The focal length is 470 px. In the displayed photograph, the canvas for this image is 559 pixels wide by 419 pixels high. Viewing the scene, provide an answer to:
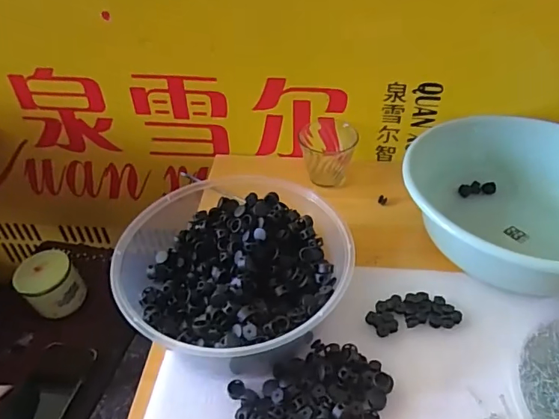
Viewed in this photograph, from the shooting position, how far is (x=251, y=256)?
1.809ft

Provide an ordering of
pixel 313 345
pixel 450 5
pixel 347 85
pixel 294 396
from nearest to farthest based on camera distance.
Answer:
pixel 294 396 < pixel 313 345 < pixel 450 5 < pixel 347 85

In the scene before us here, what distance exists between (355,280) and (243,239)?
0.145 meters

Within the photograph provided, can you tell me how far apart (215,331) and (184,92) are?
0.431 meters

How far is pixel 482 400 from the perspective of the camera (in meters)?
0.466

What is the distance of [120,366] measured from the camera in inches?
30.43

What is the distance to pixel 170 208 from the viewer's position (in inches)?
36.26

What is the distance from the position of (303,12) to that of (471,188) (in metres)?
0.366

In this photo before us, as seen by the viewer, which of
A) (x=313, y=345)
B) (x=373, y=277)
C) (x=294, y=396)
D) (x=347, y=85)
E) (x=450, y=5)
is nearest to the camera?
(x=294, y=396)

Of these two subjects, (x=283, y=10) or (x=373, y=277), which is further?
(x=283, y=10)

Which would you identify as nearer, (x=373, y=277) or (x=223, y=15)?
(x=373, y=277)

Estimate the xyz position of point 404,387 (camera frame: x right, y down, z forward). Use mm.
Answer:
(129, 183, 478)

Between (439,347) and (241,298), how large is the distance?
0.738ft

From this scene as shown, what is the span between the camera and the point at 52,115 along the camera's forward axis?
0.835 meters

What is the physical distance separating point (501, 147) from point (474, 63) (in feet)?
0.415

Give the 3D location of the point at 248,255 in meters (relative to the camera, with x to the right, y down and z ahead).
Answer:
(-0.035, 0.053, 0.549)

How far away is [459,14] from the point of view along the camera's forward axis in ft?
2.094

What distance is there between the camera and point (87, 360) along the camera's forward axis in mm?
766

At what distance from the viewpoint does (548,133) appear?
63.5 centimetres

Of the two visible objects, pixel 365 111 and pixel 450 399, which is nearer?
pixel 450 399

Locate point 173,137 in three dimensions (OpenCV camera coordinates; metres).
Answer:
(-0.179, -0.123, 0.817)

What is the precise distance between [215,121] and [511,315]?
523 mm

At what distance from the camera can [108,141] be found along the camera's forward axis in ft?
2.795
